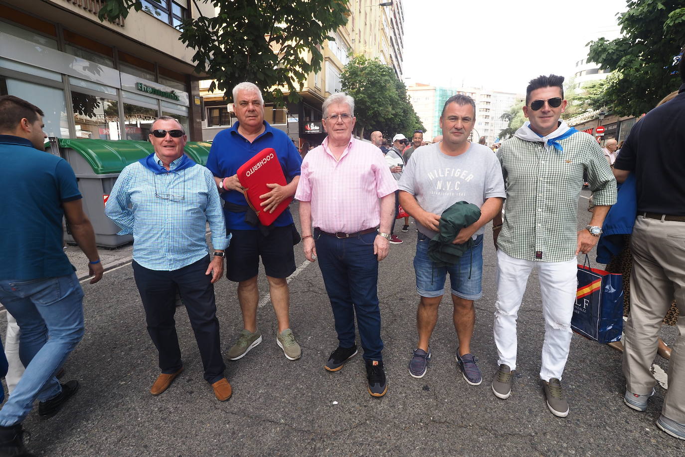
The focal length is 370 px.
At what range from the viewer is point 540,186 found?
7.72 feet

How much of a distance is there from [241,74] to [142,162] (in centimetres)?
505

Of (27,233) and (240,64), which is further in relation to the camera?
(240,64)

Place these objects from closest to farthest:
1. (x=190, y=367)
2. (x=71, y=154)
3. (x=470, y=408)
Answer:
1. (x=470, y=408)
2. (x=190, y=367)
3. (x=71, y=154)

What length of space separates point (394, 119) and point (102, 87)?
23578 millimetres

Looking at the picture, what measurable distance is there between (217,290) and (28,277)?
2.50 metres

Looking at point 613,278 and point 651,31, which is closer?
point 613,278

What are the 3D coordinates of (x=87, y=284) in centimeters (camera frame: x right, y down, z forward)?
(-331, 72, 475)

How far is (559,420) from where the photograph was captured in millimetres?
2270

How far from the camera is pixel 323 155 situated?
8.39 ft

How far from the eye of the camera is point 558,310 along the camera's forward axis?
2.36 m

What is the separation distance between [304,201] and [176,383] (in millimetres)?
1625

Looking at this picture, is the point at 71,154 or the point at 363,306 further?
the point at 71,154

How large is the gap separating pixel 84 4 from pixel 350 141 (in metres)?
9.93

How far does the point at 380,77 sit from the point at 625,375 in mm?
25927

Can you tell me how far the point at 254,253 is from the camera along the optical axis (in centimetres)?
294

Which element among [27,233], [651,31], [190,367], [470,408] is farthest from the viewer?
[651,31]

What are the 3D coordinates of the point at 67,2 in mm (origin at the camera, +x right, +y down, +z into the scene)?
(-6212, -5097, 8250)

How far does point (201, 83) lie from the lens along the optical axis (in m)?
24.0

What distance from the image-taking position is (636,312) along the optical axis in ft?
7.86

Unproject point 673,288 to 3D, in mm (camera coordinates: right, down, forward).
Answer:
(2040, 367, 2248)

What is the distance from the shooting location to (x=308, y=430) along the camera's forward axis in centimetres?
221

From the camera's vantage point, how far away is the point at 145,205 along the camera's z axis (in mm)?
2307
